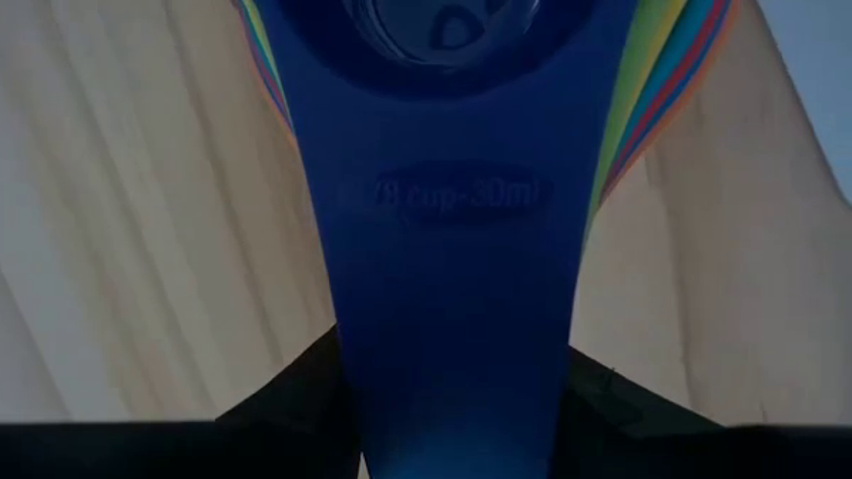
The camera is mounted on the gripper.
Input: To aim straight at the dark navy measuring cup at <453, 271>, how far up or down in the gripper frame should the gripper travel?
Output: Up by 0.033 m.
